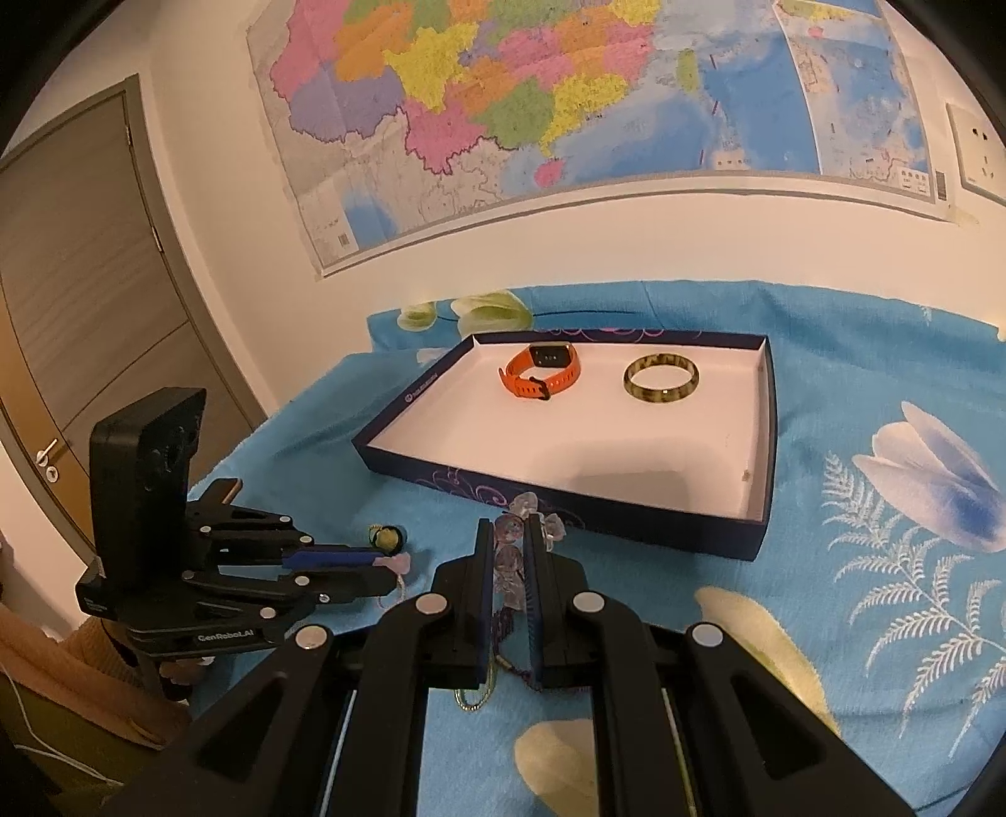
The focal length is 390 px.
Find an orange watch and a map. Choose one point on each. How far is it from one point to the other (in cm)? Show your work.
Orange watch: at (546, 356), depth ≈ 35.0 cm
Map: at (414, 117), depth ≈ 35.0 cm
Difference in the image plane ≈ 35.6 cm
Depth difference = 35.0 − 35.0 = 0.0 cm
Straight-line distance = √(difference in the image plane² + depth difference²) = √(35.6² + 0.0²) = 35.6 cm
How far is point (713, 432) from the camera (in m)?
0.23
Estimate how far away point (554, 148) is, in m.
0.32
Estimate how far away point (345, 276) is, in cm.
61.2
